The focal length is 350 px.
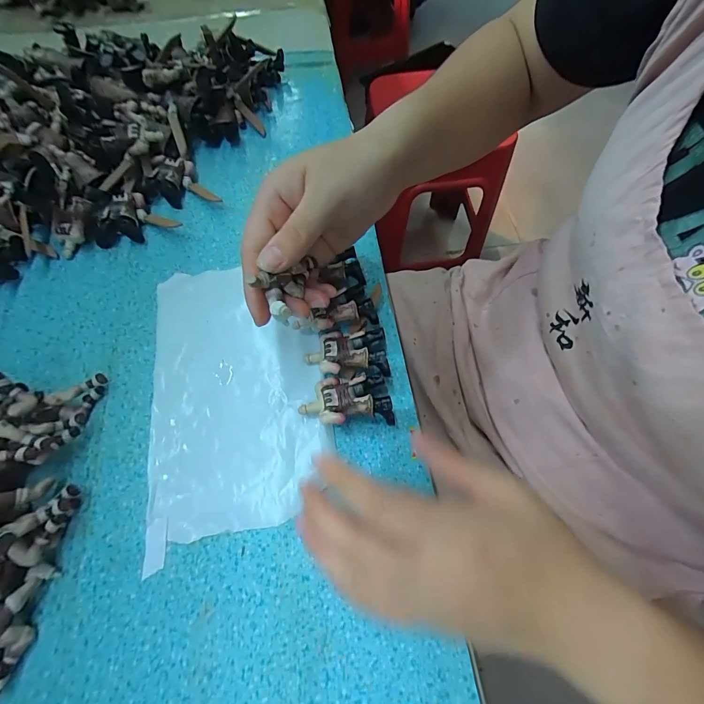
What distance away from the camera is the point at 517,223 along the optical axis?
1.263 meters

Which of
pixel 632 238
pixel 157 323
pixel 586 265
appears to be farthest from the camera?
pixel 157 323

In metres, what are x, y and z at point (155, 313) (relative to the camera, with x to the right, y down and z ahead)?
(-0.153, -0.030, 0.276)

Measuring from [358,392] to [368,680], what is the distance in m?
0.154

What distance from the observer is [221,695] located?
18.1cm

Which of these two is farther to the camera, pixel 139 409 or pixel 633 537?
pixel 633 537

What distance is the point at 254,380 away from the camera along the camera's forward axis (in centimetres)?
25.4

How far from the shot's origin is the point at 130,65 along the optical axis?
1.047ft

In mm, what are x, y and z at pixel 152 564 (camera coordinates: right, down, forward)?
(-115, 123, 205)

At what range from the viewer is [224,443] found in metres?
0.233

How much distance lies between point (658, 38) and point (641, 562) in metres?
0.369

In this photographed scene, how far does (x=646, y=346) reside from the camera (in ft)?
0.627

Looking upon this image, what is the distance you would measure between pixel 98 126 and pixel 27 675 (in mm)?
379

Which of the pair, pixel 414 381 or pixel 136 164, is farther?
pixel 414 381

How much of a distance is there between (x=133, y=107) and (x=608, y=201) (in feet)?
1.254

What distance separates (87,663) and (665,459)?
343 mm

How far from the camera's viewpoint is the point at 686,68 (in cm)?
18.2

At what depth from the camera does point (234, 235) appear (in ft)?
1.016

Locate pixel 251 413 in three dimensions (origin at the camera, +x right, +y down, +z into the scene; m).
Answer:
(-0.069, 0.042, 0.243)

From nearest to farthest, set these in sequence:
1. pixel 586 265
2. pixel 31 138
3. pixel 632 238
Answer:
pixel 632 238 → pixel 586 265 → pixel 31 138

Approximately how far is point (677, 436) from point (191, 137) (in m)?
0.442

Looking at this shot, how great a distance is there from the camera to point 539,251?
39.7 cm

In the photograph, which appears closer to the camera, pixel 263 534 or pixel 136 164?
pixel 263 534
